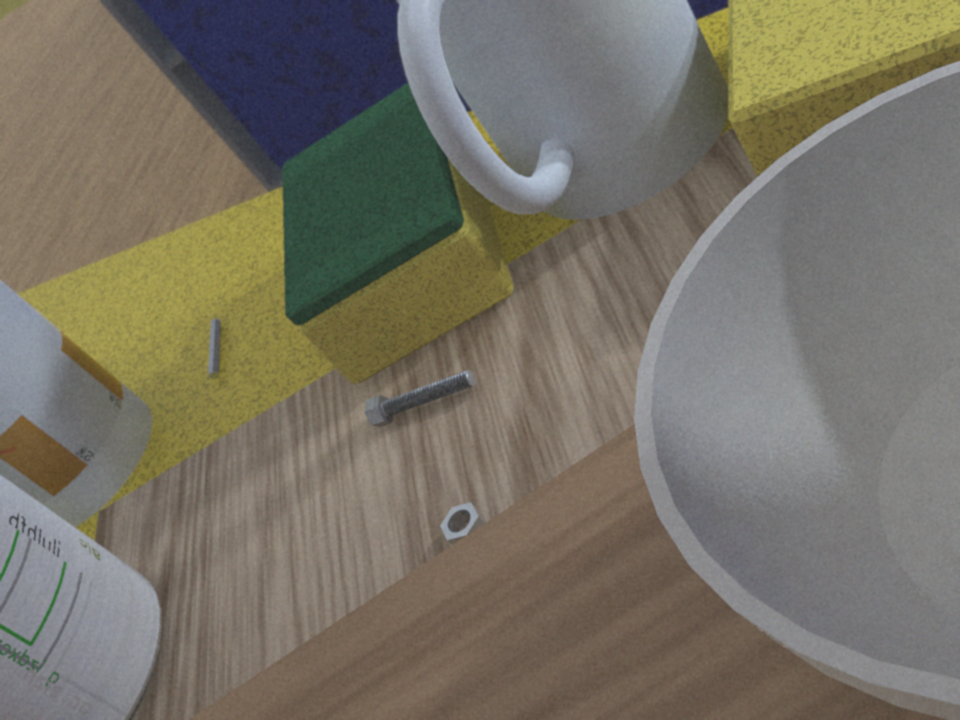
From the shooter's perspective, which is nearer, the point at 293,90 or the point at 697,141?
the point at 697,141

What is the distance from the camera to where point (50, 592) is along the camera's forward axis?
0.271 m

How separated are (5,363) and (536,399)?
0.567ft

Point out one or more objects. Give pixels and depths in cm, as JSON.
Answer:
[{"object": "bolt", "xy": [390, 407], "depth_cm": 30.8}, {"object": "mug", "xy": [565, 97], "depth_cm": 29.2}]

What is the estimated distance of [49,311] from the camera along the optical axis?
0.505 meters

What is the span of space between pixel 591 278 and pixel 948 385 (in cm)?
12.2

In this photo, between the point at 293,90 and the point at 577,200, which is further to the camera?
the point at 293,90

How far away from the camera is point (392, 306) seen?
314 mm

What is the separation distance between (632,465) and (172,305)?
262 mm

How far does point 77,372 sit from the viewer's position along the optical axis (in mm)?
362

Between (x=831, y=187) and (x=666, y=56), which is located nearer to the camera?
(x=831, y=187)

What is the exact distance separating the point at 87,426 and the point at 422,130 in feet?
0.489

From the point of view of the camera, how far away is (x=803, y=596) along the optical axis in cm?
16.8

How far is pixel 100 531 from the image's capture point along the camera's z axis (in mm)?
358

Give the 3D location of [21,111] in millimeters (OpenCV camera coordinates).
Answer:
(-1829, -992, 4288)

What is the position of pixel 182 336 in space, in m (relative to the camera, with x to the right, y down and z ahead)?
(-0.116, -0.009, 0.417)

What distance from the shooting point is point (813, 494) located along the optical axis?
0.627 ft

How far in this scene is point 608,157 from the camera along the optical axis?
305mm
